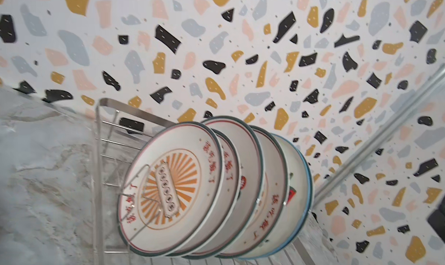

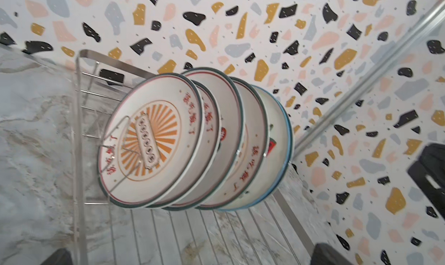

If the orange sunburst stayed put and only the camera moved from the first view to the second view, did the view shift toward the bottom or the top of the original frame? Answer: the bottom
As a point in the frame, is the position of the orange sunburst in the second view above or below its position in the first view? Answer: above
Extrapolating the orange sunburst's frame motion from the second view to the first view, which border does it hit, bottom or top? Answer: bottom
